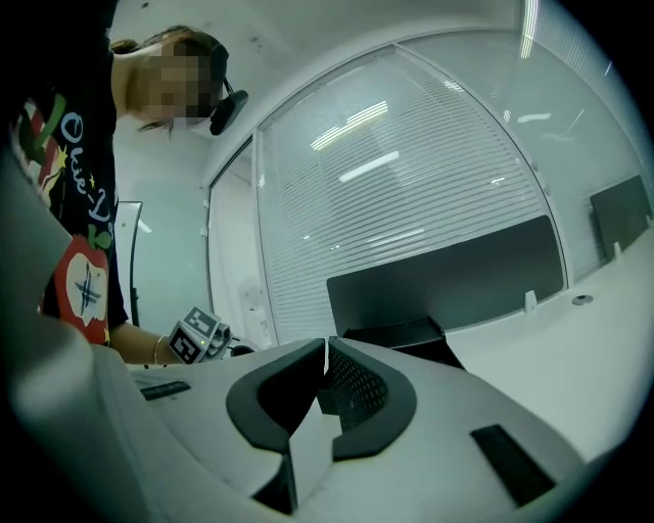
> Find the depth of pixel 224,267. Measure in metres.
The range from the camera to pixel 224,267 is 1.321 m.
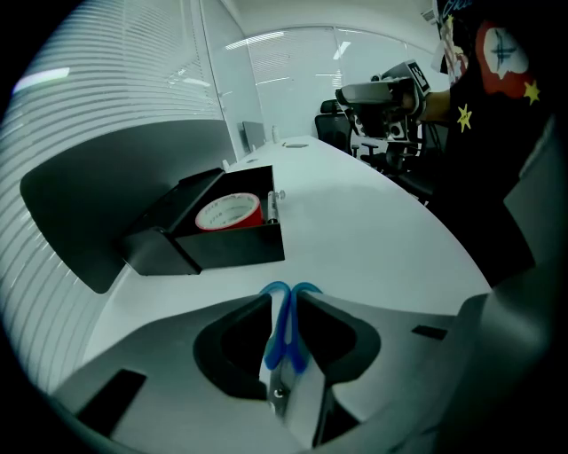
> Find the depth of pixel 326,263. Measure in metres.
The range from the camera to pixel 326,263 is 0.143 m.
